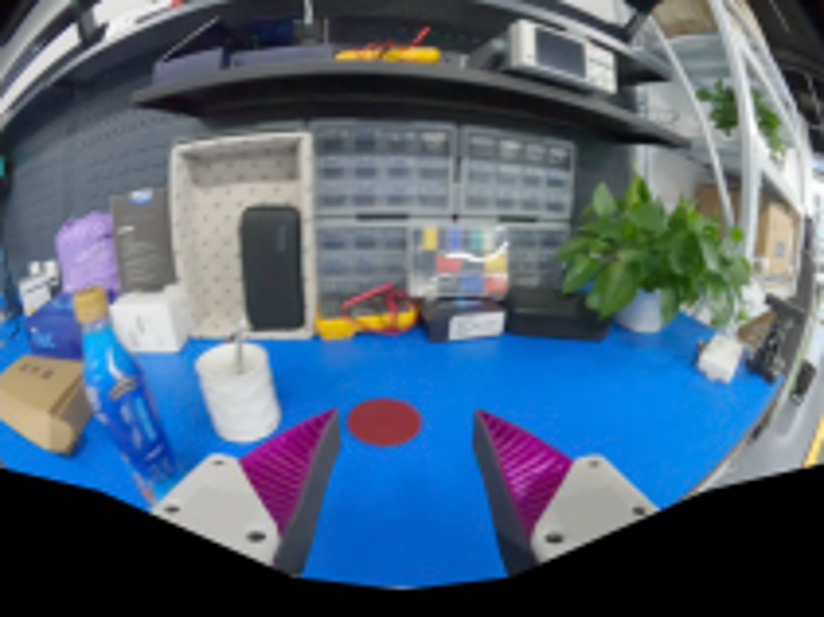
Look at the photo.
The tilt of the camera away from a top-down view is 68 degrees.
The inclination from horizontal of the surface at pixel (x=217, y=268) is 87 degrees.
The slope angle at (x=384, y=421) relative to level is 0 degrees.
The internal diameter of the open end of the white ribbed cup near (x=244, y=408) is 79 mm.
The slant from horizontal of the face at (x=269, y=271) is 89 degrees.
